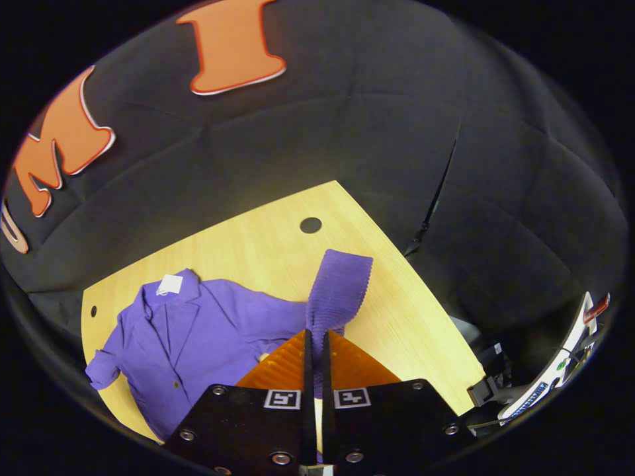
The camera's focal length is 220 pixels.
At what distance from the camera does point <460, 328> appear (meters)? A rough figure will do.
0.85 meters

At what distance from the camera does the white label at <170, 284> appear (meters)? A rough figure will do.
0.42 meters

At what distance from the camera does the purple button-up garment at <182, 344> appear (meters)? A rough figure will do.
0.32 meters

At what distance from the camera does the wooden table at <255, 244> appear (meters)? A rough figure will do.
0.49 meters

